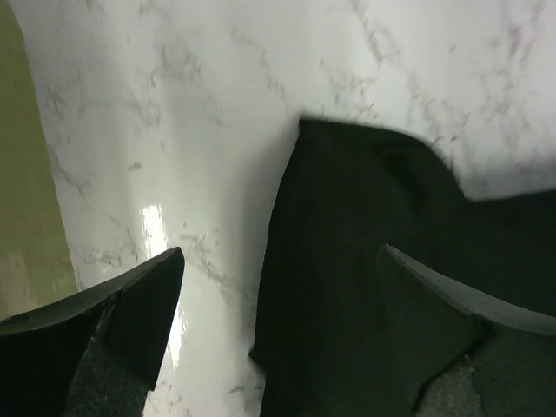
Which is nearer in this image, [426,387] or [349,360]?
[426,387]

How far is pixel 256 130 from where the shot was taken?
289 millimetres

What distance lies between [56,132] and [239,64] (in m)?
0.150

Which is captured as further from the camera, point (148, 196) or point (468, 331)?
point (148, 196)

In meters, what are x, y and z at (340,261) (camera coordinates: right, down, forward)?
(0.051, 0.046, 0.307)

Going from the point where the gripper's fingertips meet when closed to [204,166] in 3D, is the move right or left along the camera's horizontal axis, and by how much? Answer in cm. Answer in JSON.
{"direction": "left", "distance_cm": 6.4}

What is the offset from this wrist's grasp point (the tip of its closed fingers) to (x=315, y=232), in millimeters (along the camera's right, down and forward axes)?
(31, 2, 155)

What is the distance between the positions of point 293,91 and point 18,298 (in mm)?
280

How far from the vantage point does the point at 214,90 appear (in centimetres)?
27.5

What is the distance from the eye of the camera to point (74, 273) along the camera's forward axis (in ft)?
0.904

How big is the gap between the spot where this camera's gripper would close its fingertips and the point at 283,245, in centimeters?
15.9

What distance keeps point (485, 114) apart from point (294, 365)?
0.307m

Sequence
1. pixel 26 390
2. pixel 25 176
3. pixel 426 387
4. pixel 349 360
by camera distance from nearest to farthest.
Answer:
1. pixel 26 390
2. pixel 426 387
3. pixel 25 176
4. pixel 349 360

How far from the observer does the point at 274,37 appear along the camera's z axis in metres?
0.279

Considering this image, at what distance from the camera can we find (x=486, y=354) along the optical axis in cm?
6.9

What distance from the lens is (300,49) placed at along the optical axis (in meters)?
0.285

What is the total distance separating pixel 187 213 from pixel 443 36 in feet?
0.929

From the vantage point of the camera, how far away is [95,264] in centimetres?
27.8

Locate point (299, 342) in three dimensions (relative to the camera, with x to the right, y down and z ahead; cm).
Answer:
(1.5, 12.2, 31.2)

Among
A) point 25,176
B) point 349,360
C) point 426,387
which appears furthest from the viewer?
point 349,360

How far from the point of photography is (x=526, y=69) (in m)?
0.338

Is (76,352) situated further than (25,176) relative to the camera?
No

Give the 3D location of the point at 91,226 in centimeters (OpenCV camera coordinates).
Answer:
(-15.4, 1.3, 27.3)

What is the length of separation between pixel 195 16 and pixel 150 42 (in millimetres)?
40

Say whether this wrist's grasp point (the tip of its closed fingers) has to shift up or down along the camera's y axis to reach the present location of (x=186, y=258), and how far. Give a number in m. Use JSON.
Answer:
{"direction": "down", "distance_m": 0.024}

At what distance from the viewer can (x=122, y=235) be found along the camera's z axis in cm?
27.9

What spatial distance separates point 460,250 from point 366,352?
137mm
